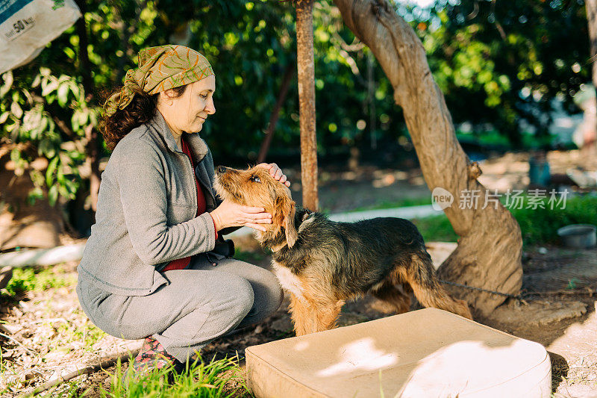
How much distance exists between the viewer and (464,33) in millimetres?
11742

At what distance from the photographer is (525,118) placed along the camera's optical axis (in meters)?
15.3

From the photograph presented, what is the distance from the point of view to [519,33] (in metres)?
11.3

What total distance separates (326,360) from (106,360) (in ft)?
5.68

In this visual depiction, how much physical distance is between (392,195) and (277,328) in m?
7.20

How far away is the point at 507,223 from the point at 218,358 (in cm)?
293

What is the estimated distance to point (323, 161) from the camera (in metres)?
16.0

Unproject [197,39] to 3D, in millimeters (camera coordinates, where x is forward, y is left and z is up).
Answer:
(6434, 1357, 2142)

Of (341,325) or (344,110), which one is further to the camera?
(344,110)

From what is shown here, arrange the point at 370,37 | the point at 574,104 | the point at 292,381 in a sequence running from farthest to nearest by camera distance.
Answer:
the point at 574,104 > the point at 370,37 > the point at 292,381

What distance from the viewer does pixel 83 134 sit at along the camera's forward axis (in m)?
5.92

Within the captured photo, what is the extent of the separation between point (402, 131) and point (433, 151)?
11.1m

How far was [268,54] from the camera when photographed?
23.2ft

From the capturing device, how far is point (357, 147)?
47.7 feet

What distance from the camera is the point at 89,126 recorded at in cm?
575

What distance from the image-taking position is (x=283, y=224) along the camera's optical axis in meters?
3.44

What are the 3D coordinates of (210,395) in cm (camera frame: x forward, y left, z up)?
(275, 51, -113)

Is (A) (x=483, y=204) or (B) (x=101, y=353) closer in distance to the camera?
(B) (x=101, y=353)

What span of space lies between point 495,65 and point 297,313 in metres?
11.9

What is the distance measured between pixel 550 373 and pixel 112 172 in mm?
2899

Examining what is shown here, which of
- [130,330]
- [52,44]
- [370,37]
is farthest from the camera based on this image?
[52,44]

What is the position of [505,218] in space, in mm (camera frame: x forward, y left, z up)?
(4602, -1987, -186)

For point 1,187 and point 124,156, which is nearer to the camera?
point 124,156
